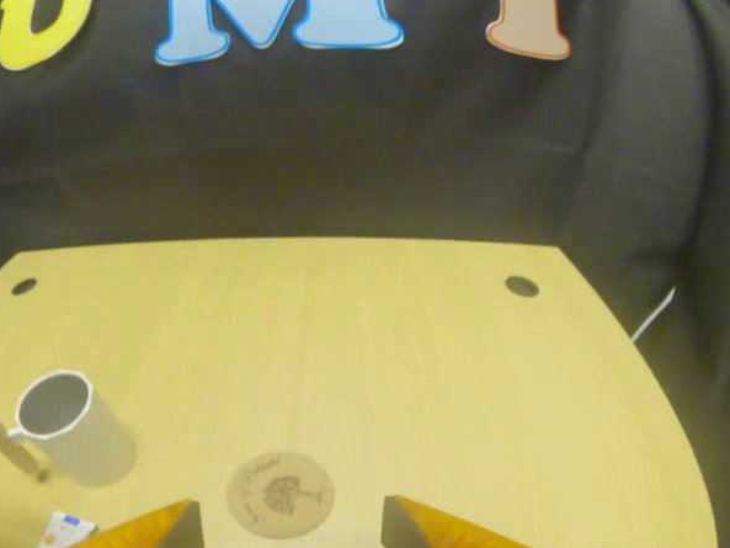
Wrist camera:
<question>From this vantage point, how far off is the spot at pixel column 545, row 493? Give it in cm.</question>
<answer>28.1cm.</answer>
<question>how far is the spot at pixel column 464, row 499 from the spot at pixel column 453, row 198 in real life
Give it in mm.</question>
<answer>506mm.</answer>
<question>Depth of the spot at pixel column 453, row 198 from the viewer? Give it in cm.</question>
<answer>64.8cm.</answer>
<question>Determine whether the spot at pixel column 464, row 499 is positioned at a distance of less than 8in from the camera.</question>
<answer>No.</answer>
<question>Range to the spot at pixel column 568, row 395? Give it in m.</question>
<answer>0.381m.</answer>
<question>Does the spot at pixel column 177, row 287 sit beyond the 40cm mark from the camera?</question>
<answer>Yes.</answer>
